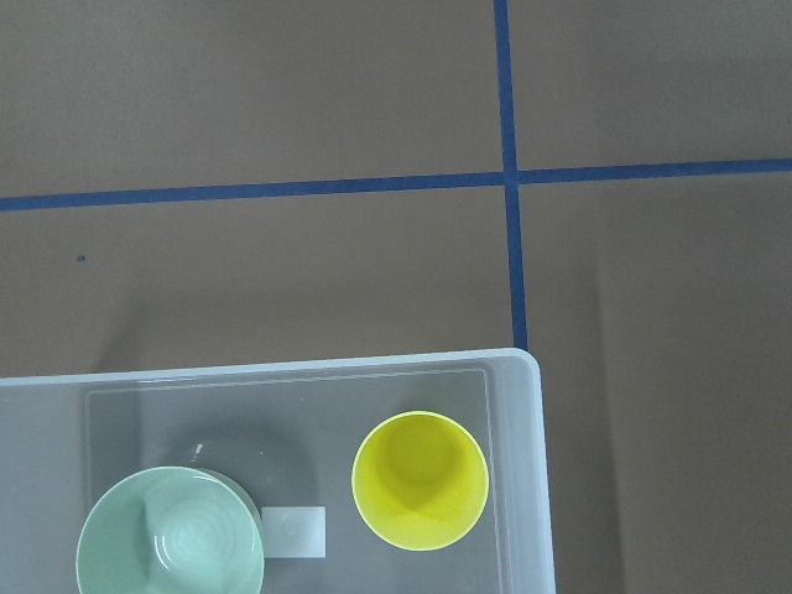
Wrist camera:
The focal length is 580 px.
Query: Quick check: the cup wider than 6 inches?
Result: no
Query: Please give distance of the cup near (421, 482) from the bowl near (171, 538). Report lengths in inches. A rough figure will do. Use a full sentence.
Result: The estimated distance from the bowl to the cup is 7 inches.
